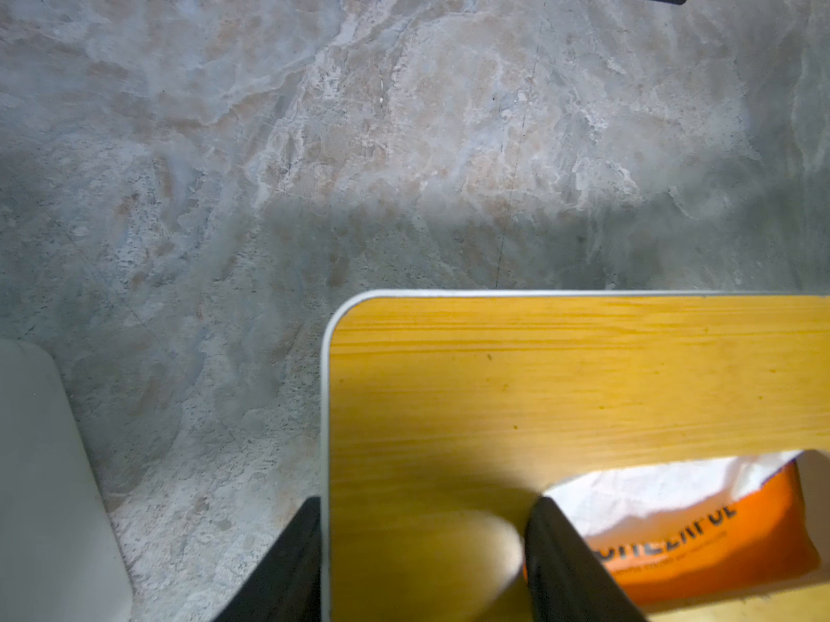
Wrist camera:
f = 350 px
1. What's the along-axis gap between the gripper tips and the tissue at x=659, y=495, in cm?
0.6 cm
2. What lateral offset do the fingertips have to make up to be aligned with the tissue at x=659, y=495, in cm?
Right: 6.7 cm
